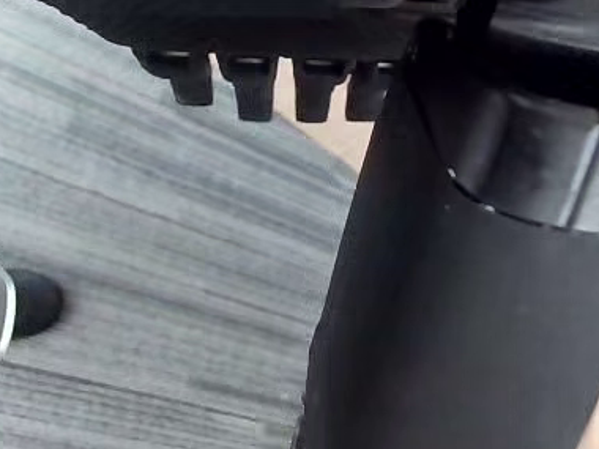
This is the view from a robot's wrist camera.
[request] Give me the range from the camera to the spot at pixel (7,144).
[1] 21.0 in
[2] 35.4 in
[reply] 1
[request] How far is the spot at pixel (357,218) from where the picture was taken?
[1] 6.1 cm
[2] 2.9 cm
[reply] 1
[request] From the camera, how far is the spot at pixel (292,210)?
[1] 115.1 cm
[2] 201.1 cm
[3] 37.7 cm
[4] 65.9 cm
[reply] 4
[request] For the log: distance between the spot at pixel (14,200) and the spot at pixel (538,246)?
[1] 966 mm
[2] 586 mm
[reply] 2
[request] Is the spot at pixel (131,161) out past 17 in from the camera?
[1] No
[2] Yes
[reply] 2
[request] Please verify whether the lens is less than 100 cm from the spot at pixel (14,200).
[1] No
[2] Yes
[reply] 2
